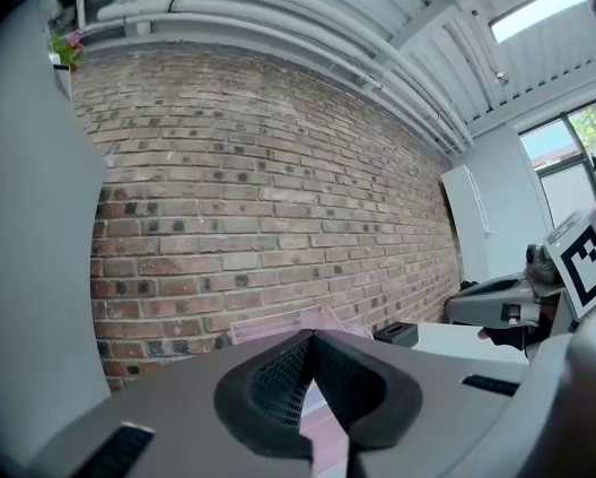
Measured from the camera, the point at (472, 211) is 1.066 m away.
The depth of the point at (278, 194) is 0.622 m.
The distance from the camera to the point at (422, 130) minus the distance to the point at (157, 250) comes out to 1.087 m.
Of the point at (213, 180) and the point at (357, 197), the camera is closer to the point at (213, 180).
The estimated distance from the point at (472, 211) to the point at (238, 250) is 1.826 m.
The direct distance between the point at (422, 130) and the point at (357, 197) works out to 1.750 m.
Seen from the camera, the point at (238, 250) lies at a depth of 0.525 m.
